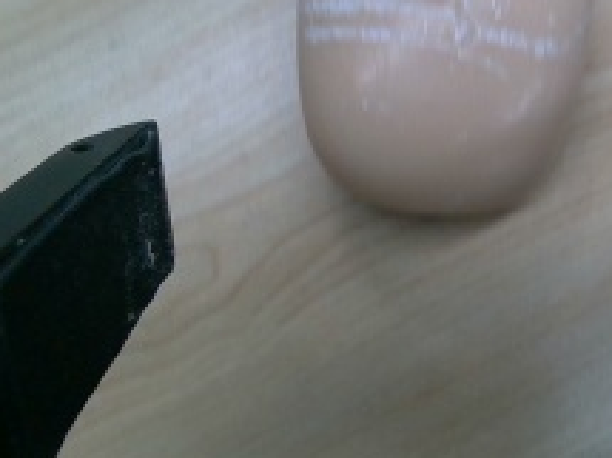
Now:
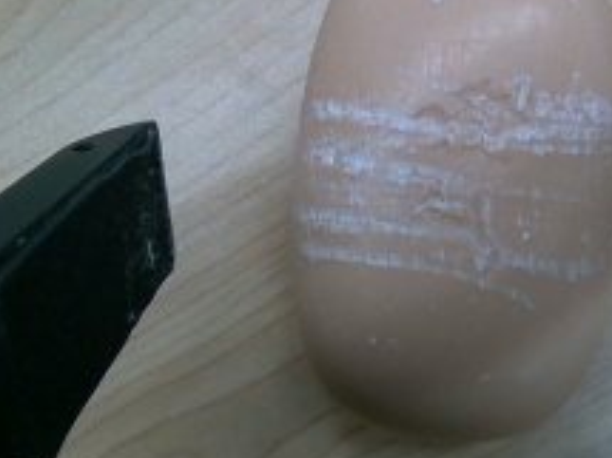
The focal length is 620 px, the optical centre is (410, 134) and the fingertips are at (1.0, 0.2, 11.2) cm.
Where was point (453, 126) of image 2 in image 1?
out of view
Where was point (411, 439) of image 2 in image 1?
[405, 234]
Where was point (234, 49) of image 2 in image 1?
out of view
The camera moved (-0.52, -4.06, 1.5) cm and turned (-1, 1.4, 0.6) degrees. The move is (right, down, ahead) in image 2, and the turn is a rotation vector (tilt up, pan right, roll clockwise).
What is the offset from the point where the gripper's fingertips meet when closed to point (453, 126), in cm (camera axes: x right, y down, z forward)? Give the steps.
Same point in image 1: out of view, so can't triangulate
Depth ≈ 10.0 cm
Right of the camera = (x − centre x) × depth / focal length = (453 − 410) × 10.0 / 620 = 0.7 cm
Down from the camera = (y − centre y) × depth / focal length = (126 − 134) × 10.0 / 620 = -0.1 cm
From the fingertips = (right, down, depth) − fingertips = (0.7, -0.1, 10.0) − (1.0, 0.2, 11.2) = (-0.3, -0.3, -1.2) cm
Would closing now pinch that exact spot? yes
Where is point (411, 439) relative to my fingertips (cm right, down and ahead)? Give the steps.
Same point in image 1: (405, 234)
Lens distortion: small
Without the rotation = (405, 234) rotated by (1, -1.4, -0.6) degrees = (391, 223)
Disparity in y = 223 − 439 = -216 px
Pixels from centre = 223 − 134 = 89 px
Depth = (focal length × move down − pixels from centre × move ahead) / disparity = (620 × (-4.06) − 89 × 1.5) / (-216) = (-2517.2 − 133.5) / (-216) = -2650.7 / (-216) = 12.3 cm
Right of the camera = (x − centre x) × depth / focal length = (411 − 410) × 12.3 / 620 = 0.0 cm
Down from the camera = (y − centre y) × depth / focal length = (439 − 134) × 12.3 / 620 = 6.1 cm
From the fingertips = (right, down, depth) − fingertips = (0.0, 6.1, 12.3) − (1.0, 0.2, 11.2) = (-1.0, 5.9, 1.1) cm
Would closing now pinch that exact spot? no
